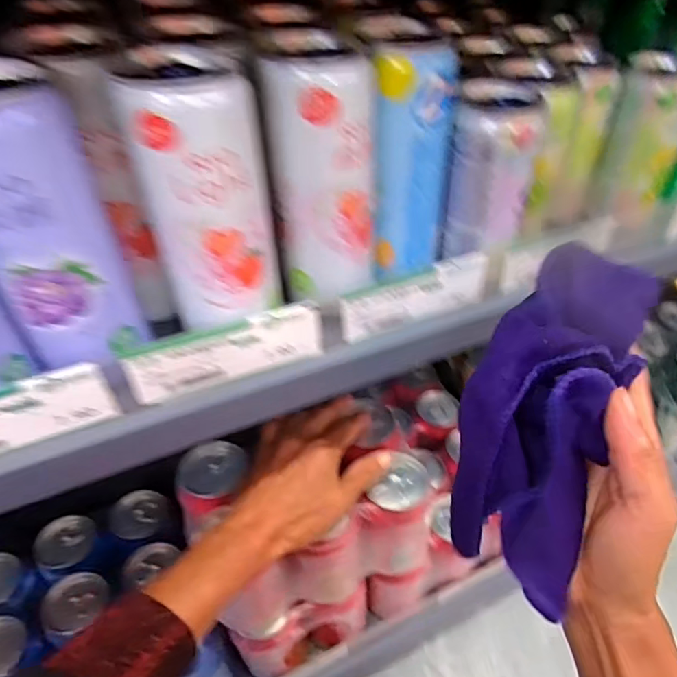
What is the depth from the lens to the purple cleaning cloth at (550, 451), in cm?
29.6
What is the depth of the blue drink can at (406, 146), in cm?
32.8
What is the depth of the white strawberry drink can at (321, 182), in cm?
29.8
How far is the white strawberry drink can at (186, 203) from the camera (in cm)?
26.8
